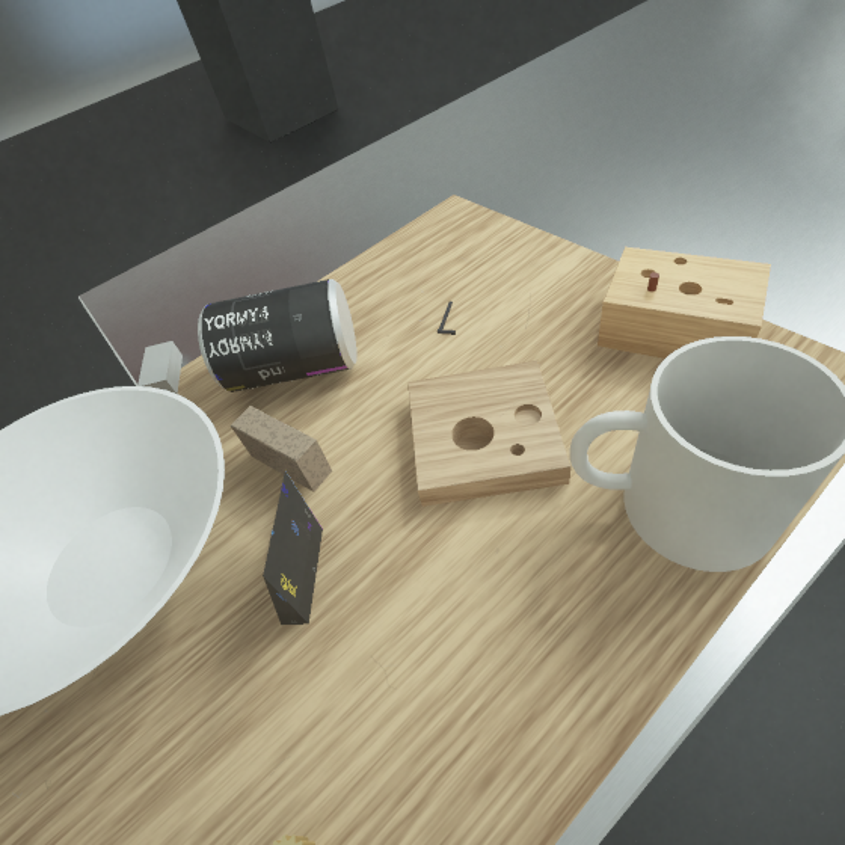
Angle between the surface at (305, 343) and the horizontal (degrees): 65
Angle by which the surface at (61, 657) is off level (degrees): 44
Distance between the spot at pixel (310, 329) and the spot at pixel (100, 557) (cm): 21.8
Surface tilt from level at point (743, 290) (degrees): 0
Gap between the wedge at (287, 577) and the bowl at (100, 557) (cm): 3.7
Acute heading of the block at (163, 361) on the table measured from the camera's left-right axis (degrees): 79
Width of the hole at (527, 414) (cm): 1.9
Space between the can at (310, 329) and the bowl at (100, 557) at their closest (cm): 4.2
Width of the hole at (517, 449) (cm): 1.0
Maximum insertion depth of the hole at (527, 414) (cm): 0.6
